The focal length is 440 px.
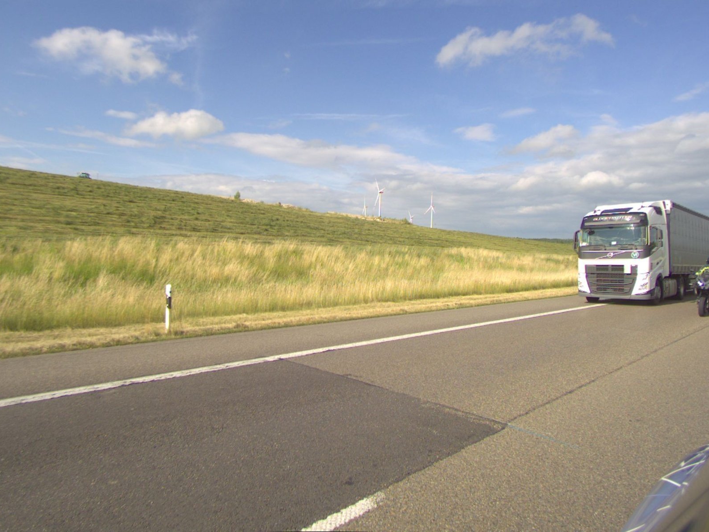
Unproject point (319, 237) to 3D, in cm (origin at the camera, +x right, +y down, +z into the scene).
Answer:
(-385, -299, 4759)

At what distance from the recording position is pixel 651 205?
56.1ft

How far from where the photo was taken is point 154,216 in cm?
3949

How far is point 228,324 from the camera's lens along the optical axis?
1037 centimetres

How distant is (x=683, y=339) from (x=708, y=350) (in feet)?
3.39

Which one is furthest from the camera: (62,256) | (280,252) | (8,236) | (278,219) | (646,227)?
(278,219)

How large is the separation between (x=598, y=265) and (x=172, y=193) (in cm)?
6289

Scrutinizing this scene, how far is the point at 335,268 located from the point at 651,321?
56.7ft

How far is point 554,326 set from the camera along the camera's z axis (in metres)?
10.8

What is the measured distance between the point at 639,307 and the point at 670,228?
4681mm

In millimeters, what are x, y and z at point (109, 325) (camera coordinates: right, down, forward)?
(-6081, 1425, 10517)

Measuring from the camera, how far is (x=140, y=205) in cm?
4594

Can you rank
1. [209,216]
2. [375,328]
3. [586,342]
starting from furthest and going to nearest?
[209,216], [375,328], [586,342]

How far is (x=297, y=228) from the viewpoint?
166ft

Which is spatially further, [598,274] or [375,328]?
[598,274]

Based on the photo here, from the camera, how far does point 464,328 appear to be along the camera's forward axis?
10.2 m

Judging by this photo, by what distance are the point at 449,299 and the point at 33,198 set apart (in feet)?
126

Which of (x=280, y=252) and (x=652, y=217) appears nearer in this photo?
(x=652, y=217)

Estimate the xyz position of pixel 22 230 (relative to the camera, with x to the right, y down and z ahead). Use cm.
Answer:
(-2005, -208, 2517)

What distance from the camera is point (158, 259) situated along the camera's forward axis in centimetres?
2251

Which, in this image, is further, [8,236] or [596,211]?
[8,236]

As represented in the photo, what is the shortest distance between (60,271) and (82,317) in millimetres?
7643

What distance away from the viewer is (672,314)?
1380 centimetres
